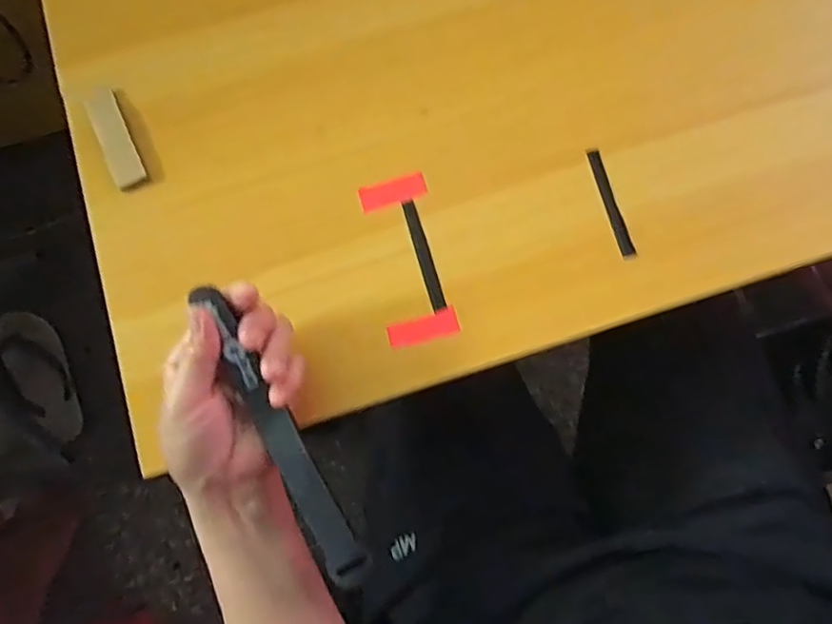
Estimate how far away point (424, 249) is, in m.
0.419
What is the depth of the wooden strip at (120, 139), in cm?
44.0
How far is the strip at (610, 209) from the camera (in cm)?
42.6
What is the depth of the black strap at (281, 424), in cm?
35.3
